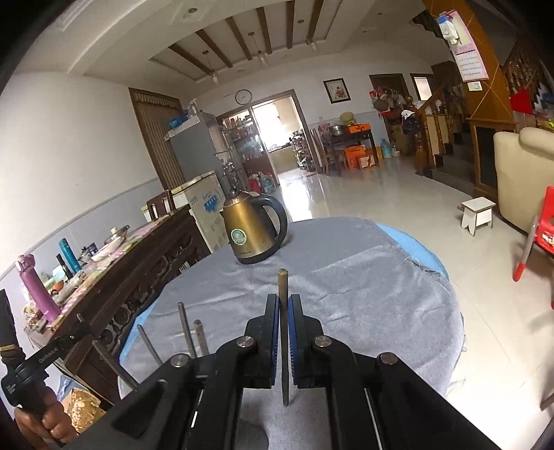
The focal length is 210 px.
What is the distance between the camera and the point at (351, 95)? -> 3.69 meters
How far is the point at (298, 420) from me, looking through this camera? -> 0.22 meters
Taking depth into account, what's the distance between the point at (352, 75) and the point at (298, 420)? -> 5.39 meters
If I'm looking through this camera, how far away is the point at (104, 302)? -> 0.46 meters
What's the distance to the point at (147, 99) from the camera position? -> 2.16 meters
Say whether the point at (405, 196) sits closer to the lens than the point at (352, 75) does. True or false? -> true
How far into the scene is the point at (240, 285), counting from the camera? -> 0.58 meters
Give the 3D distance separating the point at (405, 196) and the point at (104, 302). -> 2.69 meters
